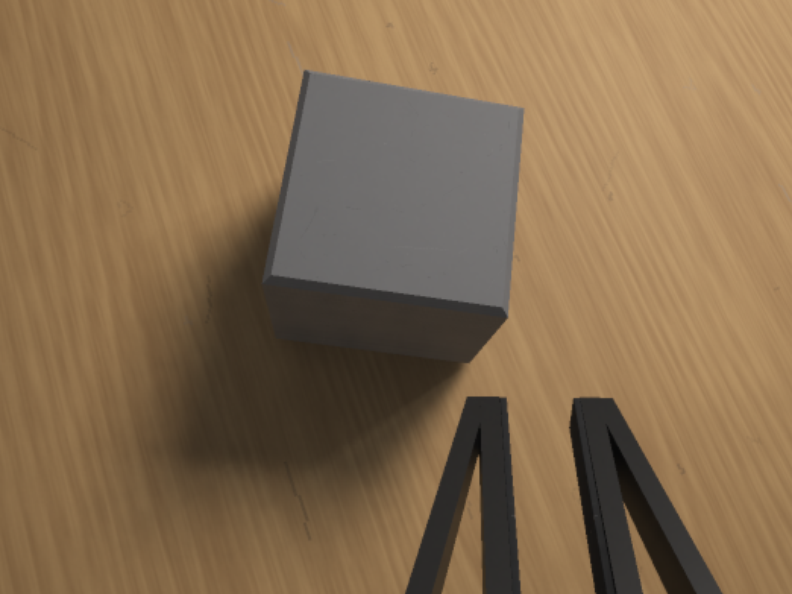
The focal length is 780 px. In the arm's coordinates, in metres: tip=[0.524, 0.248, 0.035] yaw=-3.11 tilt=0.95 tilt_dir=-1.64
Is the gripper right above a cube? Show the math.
Cube: at (395, 219)
Going straight down, the gripper lands at: (433, 470)
Gap right in the image ≈ -0.014 m
Gap up in the image ≈ 0.040 m
Image right, in the arm's axes = (cos(yaw), sin(yaw)) = (cos(-3.11), sin(-3.11)) = (-1.000, -0.032)
Image up, in the arm's axes = (-sin(yaw), cos(yaw)) = (0.032, -1.000)
Move = gap right · image right + gap up · image up = -0.014 · (-1.000, -0.032) + 0.040 · (0.032, -1.000) = (0.015, -0.040) m
Target = tip + move = (0.524, 0.248) + (0.015, -0.040) = (0.539, 0.208) m
Length of the move = √(0.015² + (-0.040)²) = 0.043 m
Lined up (within 0.02 m)? 0.043 ≥ 0.02, so no
